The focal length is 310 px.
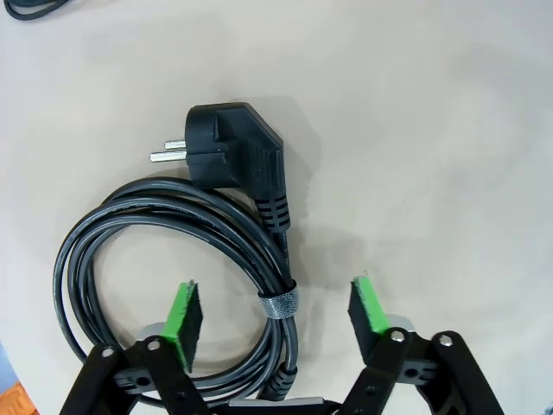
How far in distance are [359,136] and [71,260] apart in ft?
0.57

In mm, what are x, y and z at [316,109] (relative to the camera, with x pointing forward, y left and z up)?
(140, -19, 48)

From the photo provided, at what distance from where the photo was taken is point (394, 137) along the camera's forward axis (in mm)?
141

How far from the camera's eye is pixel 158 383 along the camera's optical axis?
0.08 metres

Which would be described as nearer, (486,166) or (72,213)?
(486,166)

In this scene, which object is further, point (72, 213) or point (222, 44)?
point (72, 213)

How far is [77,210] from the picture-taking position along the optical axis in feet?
0.53

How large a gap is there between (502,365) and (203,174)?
25.5 centimetres

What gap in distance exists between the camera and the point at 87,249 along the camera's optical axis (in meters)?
0.16

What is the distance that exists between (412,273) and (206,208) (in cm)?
11.5

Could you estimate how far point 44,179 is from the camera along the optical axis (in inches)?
6.21

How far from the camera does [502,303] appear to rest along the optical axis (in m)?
0.16

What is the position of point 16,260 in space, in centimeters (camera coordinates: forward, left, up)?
(17.7, 19.6, -3.6)

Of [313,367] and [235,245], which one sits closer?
[235,245]

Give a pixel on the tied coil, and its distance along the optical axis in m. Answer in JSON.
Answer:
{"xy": [155, 211], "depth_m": 0.148}

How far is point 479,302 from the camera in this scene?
16.4 cm

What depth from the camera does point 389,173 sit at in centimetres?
14.6

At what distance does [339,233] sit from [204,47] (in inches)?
4.50
